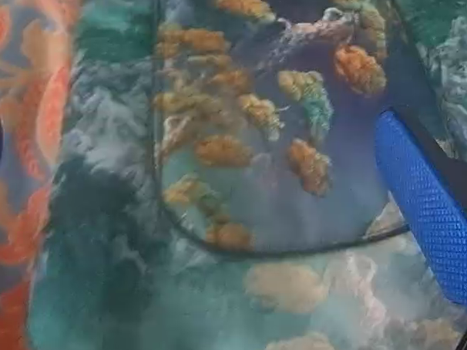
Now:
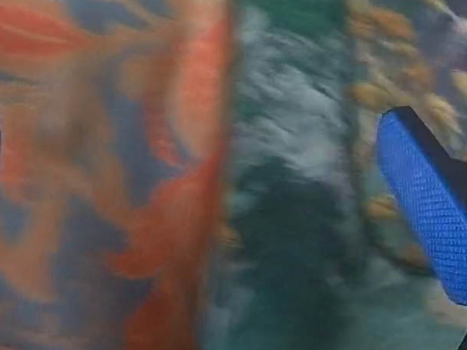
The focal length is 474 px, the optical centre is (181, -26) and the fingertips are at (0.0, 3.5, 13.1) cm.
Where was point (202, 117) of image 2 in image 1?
[55, 138]
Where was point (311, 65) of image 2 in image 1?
[117, 83]
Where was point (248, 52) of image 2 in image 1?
[73, 82]
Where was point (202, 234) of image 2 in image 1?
[43, 223]
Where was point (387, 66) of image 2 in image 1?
[191, 76]
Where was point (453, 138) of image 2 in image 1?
[274, 132]
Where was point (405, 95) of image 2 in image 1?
[212, 99]
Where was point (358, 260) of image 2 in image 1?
[156, 240]
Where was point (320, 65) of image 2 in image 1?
[128, 83]
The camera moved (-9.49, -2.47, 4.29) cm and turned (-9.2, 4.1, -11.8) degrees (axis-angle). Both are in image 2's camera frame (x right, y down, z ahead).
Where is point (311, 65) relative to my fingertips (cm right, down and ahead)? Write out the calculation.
Same point in image 1: (117, 83)
Lens distortion: small
With the camera's turn undone = (117, 83) rotated by (9.2, -4.1, 11.8) degrees = (71, -12)
Disparity in x = 71 − 311 = -240 px
Pixels from centre = 71 − 181 = -110 px
Depth = (focal length × move right − pixels from centre × move ahead) ÷ disparity = (474 × (-9.49) − (-110) × 4.29) ÷ (-240) = (-4498.26 − (-471.9)) ÷ (-240) = -4026.36 ÷ (-240) = 16.8 cm
Right of the camera ≈ 4.8 cm
Down from the camera ≈ 3.4 cm
Offset = (right, down, depth) − fingertips = (4.8, 3.4, 16.8) − (0.0, 3.5, 13.1) = (4.8, -0.1, 3.7) cm
Between the fingers? no
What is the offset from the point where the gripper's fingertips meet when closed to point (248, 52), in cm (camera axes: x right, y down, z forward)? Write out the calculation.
Same point in image 1: (73, 82)
Lens distortion: small
With the camera's turn undone = (73, 82) rotated by (9.2, -4.1, 11.8) degrees = (27, -22)
Disparity in x = 27 − 248 = -221 px
Pixels from centre = 27 − 181 = -154 px
Depth = (focal length × move right − pixels from centre × move ahead) ÷ disparity = (474 × (-9.49) − (-154) × 4.29) ÷ (-221) = (-4498.26 − (-660.66)) ÷ (-221) = -3837.6 ÷ (-221) = 17.4 cm
Right of the camera = (x − centre x) × depth ÷ focal length = (248 − 181) × 17.4 ÷ 474 = 2.5 cm
Down from the camera = (y − centre y) × depth ÷ focal length = (52 − (-26)) × 17.4 ÷ 474 = 2.9 cm
Offset = (right, down, depth) − fingertips = (2.5, 2.9, 17.4) − (0.0, 3.5, 13.1) = (2.5, -0.6, 4.3) cm
Between the fingers? no
